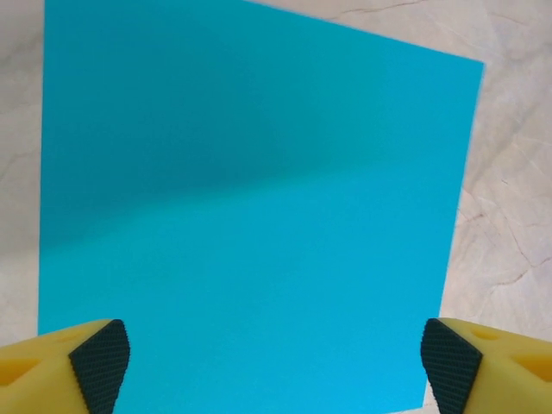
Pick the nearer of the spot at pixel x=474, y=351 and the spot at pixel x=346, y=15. the spot at pixel x=474, y=351
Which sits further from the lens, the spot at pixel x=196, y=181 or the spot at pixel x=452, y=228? the spot at pixel x=452, y=228
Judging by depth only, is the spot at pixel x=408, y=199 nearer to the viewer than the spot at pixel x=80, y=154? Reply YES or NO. NO
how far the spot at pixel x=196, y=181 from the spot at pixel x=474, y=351 4.0 inches
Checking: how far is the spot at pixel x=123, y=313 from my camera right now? 5.1 inches
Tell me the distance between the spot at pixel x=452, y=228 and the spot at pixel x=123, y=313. 6.4 inches
